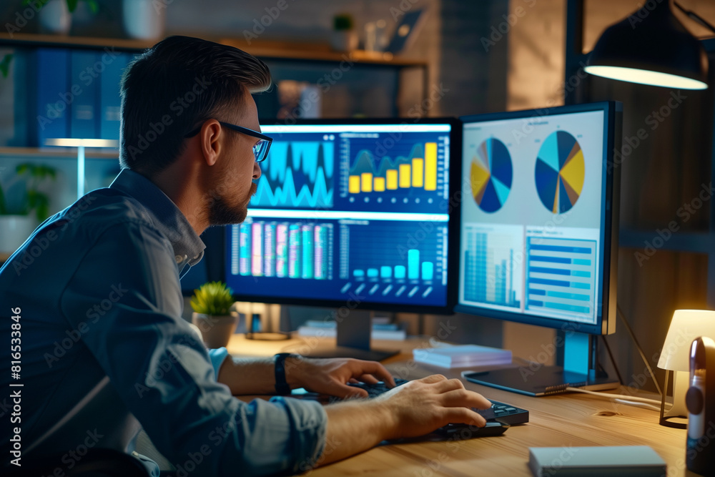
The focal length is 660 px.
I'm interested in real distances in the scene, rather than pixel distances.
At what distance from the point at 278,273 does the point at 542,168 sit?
667mm

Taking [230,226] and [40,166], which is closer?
[230,226]

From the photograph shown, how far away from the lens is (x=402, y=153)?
1492 millimetres

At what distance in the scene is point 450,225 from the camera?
147 centimetres

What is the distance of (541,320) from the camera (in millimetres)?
1310

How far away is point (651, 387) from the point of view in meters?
1.51

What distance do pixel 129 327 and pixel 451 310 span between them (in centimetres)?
87

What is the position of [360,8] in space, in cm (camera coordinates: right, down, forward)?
(1, -105, 302)

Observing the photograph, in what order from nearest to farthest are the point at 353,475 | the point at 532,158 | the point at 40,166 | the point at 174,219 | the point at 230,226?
the point at 353,475 < the point at 174,219 < the point at 532,158 < the point at 230,226 < the point at 40,166

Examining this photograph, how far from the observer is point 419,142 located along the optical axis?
1.48m

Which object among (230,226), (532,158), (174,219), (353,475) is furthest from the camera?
(230,226)

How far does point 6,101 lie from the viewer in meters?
2.68

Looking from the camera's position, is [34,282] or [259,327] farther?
[259,327]

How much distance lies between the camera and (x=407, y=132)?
4.89 ft

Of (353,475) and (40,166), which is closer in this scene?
(353,475)

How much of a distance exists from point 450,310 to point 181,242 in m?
0.69

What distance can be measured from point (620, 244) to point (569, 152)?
38 centimetres

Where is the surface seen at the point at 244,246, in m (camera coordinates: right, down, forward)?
(-0.28, 0.02, 1.62)

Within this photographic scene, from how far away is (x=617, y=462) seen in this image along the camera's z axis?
0.80 meters

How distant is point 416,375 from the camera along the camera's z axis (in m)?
1.35

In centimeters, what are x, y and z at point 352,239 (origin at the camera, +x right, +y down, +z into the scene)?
(-1, 0, 153)

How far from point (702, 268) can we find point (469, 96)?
5.84ft

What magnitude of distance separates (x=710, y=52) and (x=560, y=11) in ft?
5.69
